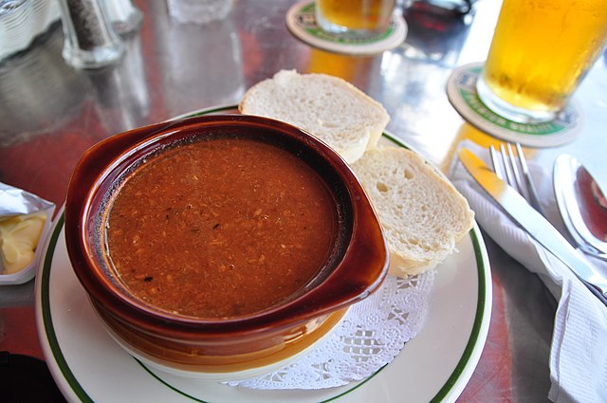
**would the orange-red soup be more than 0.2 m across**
nope

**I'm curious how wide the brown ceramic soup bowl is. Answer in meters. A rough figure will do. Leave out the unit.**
0.14

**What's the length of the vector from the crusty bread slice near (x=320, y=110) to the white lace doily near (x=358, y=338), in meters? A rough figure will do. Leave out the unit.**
0.16

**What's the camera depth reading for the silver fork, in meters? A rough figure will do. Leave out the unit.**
0.45

